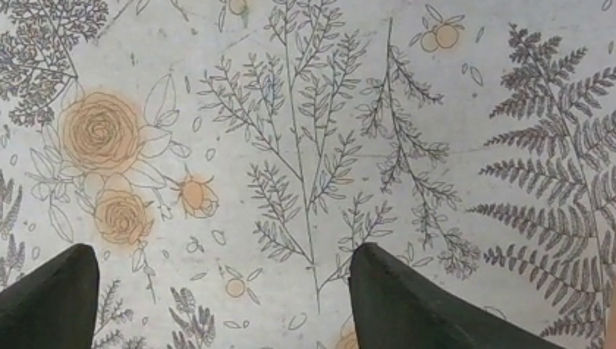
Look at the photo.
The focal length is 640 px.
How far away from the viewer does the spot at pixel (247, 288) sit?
about 30.4 centimetres

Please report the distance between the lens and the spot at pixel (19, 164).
about 29.7 centimetres

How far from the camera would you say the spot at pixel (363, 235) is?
about 30.0 centimetres

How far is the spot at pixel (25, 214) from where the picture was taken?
about 30.0 centimetres

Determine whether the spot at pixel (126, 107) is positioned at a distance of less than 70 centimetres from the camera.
yes

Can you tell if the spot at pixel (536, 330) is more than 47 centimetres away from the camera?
no

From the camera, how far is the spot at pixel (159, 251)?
about 30.2 centimetres

